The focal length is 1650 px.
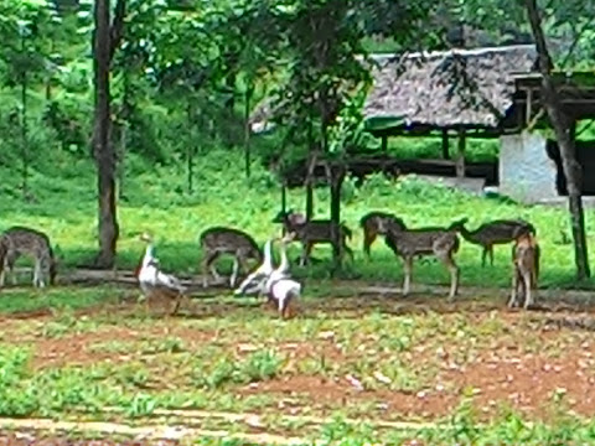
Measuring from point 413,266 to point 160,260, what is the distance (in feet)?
11.7

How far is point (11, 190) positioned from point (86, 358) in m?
19.5

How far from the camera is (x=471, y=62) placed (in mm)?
36655

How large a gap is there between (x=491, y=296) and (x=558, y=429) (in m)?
9.32

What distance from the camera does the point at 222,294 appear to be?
19472 mm

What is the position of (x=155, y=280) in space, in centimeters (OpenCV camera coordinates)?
(-145, 59, 1689)

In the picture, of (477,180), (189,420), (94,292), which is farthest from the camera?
(477,180)

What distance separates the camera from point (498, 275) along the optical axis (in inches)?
832

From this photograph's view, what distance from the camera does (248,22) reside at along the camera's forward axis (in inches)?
855

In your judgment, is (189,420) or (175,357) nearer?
(189,420)

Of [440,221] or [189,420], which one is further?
[440,221]

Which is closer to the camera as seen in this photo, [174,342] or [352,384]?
[352,384]

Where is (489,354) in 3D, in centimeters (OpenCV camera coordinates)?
(163, 112, 1403)

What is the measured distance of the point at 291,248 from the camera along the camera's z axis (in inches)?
950

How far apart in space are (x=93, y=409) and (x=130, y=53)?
52.2 ft

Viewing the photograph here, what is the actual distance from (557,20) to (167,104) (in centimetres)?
989

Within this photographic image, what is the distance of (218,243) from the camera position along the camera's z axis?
2051 cm

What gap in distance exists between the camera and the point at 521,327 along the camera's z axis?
52.1 ft

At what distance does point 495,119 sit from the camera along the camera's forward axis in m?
34.3

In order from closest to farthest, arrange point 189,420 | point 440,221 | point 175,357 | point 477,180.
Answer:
point 189,420
point 175,357
point 440,221
point 477,180

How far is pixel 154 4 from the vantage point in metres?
25.1

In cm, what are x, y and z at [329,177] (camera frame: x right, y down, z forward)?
(42, -61, 2209)

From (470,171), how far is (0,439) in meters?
28.6
